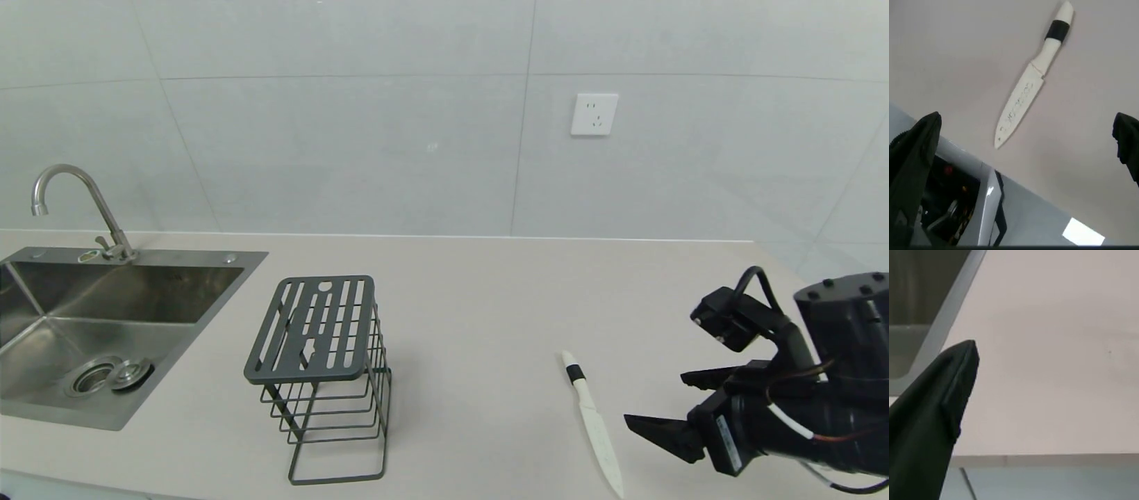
Q: So how far away from us is the surface at (x=928, y=352) in this picture?
A: 46.8cm.
Q: How much distance separates the camera from the surface at (x=973, y=278)?
A: 57.6cm.
Q: Of the two, the surface at (x=1119, y=481) and the surface at (x=909, y=433), which one is farther back?
A: The surface at (x=1119, y=481).
Q: is the camera less than 90cm away from the surface at (x=1066, y=403)
A: Yes.
Q: 30cm — is the surface at (x=1085, y=427) closer than that to the camera?
A: No.
Q: What's the depth to the surface at (x=1014, y=398)?
A: 39.8cm.
Q: Find the distance between the surface at (x=1085, y=427) and the surface at (x=1014, y=398).
A: 8.0cm.
Q: How far would I have to move to get from the surface at (x=1066, y=403) to the surface at (x=1119, y=481) in a straight line?
A: 9.0cm.
